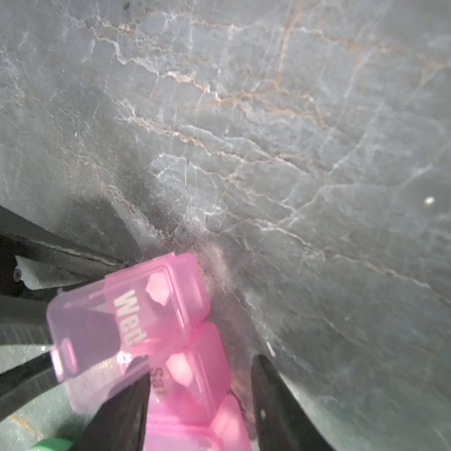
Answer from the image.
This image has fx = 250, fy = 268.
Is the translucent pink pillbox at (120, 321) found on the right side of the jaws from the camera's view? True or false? False
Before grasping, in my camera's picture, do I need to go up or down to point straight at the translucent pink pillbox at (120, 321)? Up
